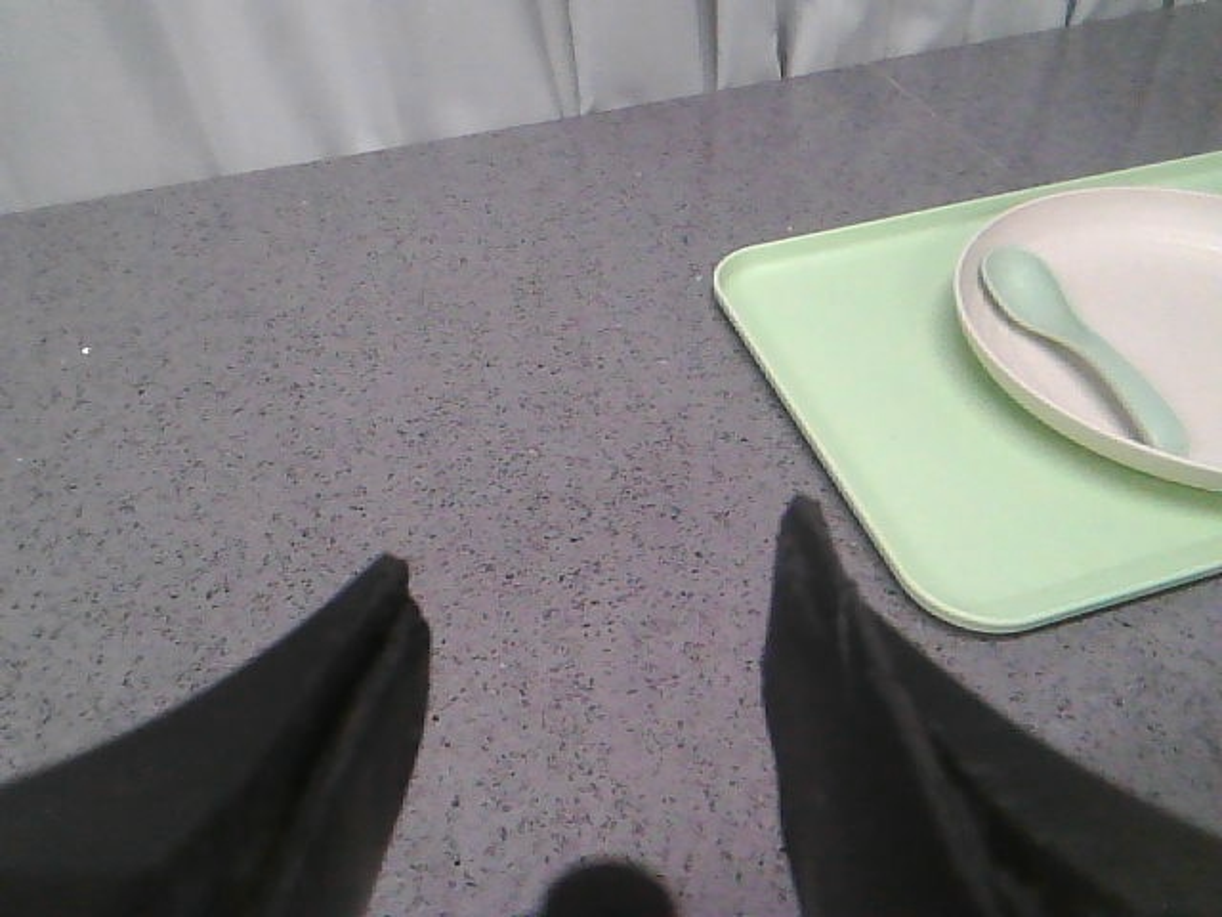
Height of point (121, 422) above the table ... 0.0in.
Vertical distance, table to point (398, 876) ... 0.0in.
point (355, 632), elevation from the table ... 8.9in.
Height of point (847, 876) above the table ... 8.2in.
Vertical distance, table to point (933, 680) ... 8.9in.
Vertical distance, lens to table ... 12.0in.
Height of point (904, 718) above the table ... 9.0in.
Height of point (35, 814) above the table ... 9.6in.
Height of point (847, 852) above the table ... 8.3in.
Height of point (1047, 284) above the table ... 0.7in.
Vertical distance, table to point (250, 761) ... 9.4in.
